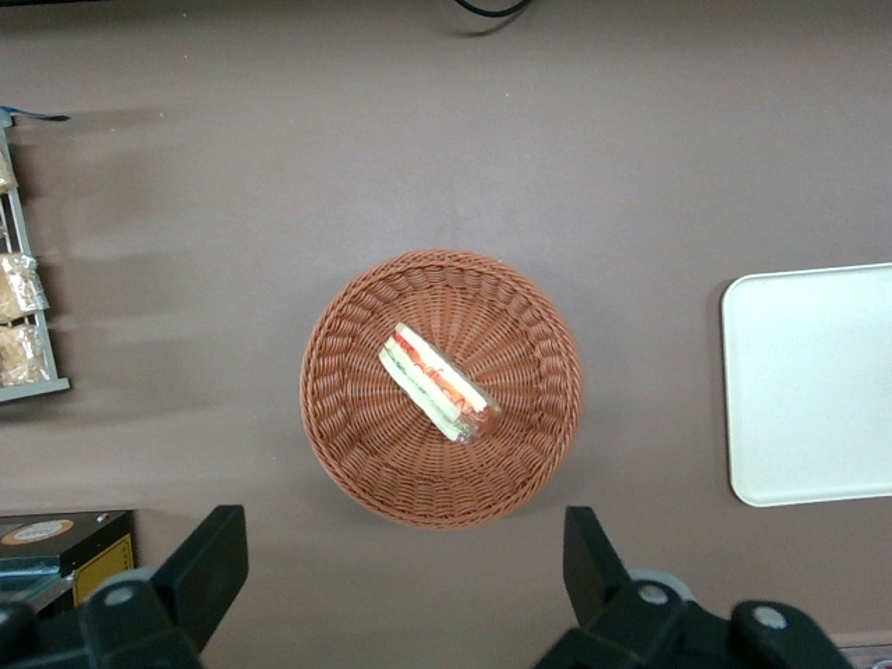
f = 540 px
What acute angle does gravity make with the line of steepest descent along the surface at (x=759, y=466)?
89 degrees.
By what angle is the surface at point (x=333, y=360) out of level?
55 degrees.
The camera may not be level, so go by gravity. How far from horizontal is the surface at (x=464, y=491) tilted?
49 degrees.
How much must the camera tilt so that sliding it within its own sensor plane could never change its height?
3 degrees.
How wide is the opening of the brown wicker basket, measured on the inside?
10.8 in.
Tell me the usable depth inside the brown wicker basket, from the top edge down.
1.7 in.
